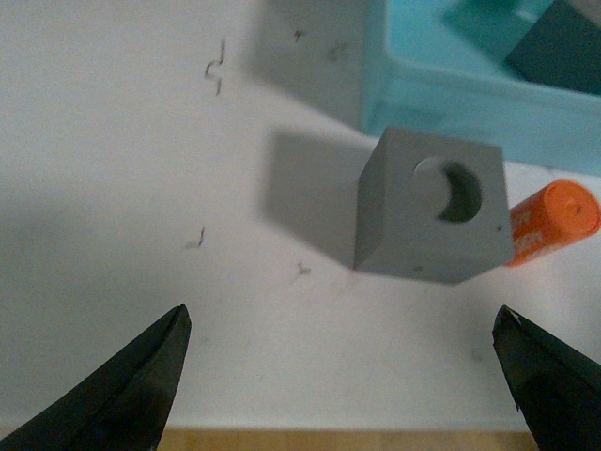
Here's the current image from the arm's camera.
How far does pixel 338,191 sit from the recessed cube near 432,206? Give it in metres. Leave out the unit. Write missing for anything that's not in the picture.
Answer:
0.098
